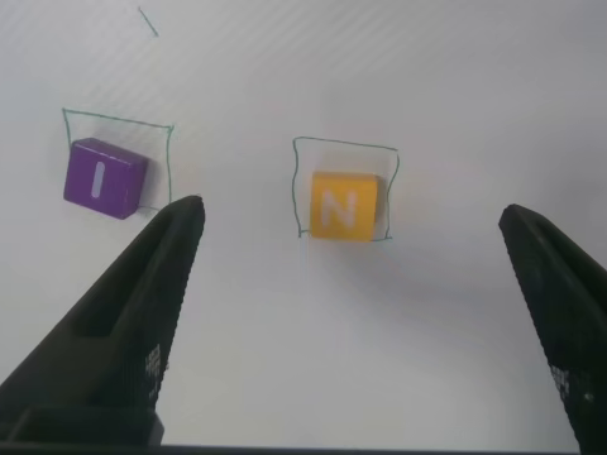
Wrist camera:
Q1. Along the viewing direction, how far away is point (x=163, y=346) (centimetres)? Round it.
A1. 9 centimetres

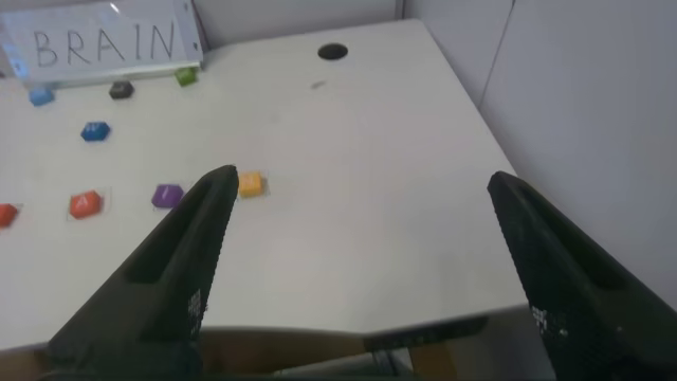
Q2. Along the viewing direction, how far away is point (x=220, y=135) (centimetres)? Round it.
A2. 54 centimetres

